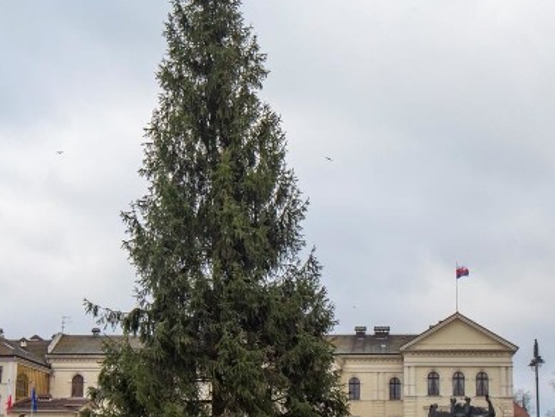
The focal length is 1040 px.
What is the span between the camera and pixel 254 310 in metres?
22.8

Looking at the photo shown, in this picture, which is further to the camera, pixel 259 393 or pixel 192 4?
pixel 192 4

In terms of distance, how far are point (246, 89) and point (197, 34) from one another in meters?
1.81

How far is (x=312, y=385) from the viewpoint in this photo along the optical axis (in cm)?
2303

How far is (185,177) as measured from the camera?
24.7 meters

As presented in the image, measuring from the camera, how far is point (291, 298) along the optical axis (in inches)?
910

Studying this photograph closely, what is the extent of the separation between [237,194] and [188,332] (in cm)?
345

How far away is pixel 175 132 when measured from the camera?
80.8ft

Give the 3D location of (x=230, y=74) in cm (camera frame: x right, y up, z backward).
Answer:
(-113, 320, -2501)

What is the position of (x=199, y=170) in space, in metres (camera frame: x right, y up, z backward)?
(-1.86, 0.91, -24.74)

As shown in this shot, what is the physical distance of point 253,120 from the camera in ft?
81.5

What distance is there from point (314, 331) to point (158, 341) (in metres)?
3.52

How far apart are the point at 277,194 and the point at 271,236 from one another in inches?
39.5

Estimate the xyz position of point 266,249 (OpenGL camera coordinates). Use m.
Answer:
(-0.26, -0.93, -23.43)

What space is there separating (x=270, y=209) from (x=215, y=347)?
3.55m

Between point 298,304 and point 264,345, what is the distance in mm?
1185

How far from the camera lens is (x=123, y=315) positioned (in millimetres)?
23719

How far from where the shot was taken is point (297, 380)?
22967 millimetres

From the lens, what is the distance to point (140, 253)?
2367cm
